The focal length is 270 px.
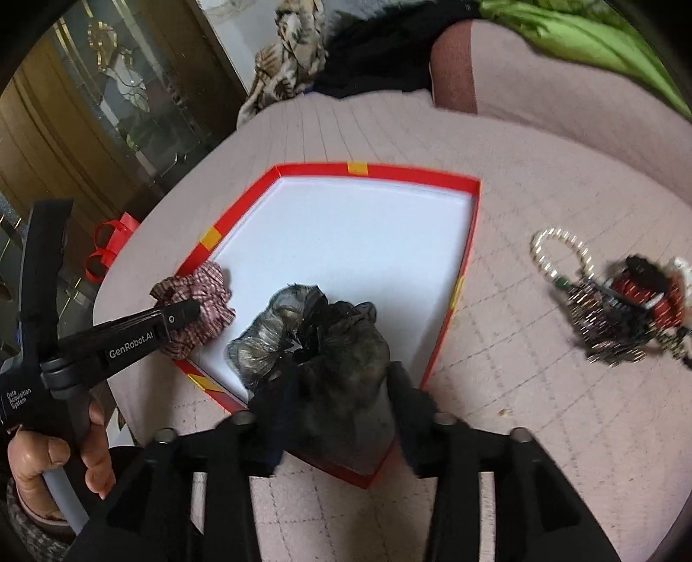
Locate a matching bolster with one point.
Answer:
(540,82)

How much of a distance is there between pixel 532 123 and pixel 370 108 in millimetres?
314

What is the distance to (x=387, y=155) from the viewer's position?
1.029 feet

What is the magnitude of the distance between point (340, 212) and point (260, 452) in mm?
232

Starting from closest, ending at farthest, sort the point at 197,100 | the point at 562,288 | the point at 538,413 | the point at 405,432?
the point at 405,432
the point at 538,413
the point at 562,288
the point at 197,100

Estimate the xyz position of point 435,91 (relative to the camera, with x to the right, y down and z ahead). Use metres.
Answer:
(0.194, -0.426, 0.399)

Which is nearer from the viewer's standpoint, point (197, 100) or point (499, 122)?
point (499, 122)

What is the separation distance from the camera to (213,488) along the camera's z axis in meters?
0.046

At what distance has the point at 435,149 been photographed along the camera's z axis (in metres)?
0.296

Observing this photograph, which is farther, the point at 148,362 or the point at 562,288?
the point at 148,362

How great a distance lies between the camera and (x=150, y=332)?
4.39 inches

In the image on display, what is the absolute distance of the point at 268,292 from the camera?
22.3 centimetres

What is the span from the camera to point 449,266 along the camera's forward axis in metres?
0.191

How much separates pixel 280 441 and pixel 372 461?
3.53 inches

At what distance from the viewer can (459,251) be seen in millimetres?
195

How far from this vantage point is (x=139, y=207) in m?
0.721

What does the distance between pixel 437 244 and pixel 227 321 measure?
187 millimetres

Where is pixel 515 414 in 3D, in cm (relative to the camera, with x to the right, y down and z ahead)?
(10.7, 7.2, 12.6)
